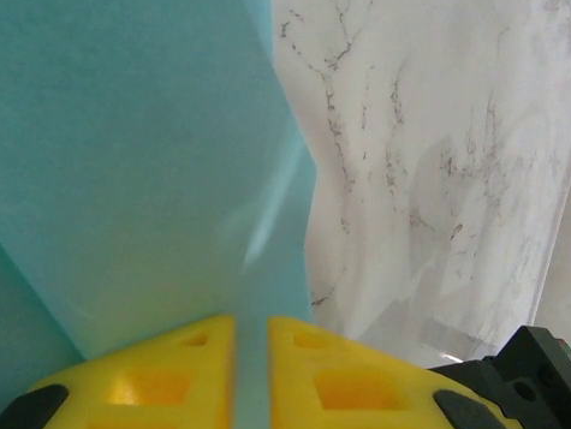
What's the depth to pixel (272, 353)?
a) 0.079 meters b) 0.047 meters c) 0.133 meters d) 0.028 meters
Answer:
a
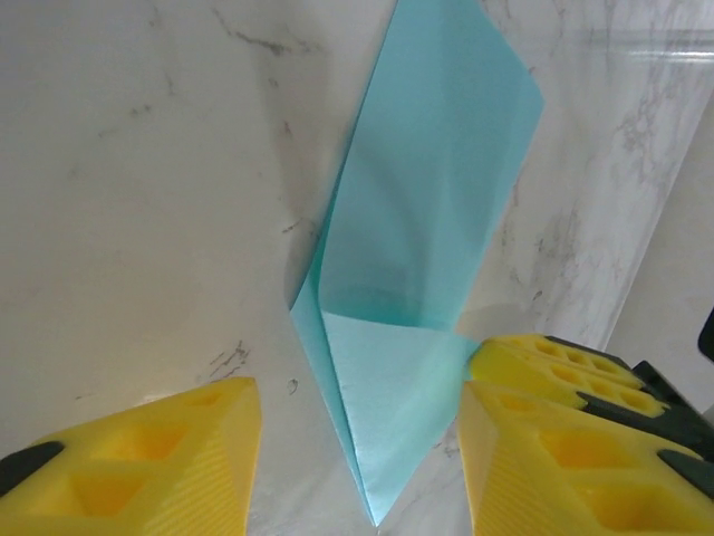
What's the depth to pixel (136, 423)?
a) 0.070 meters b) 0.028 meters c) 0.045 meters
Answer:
a
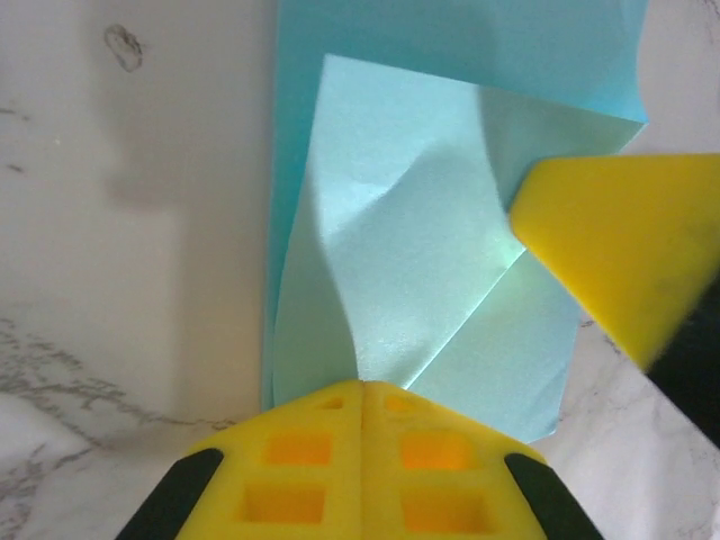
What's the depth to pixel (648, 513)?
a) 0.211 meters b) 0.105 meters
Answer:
a
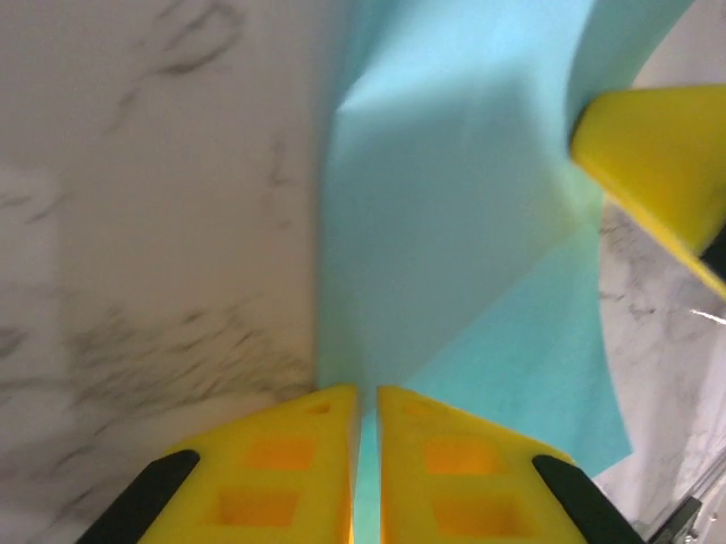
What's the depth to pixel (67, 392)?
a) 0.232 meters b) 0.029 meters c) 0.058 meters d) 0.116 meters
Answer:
c
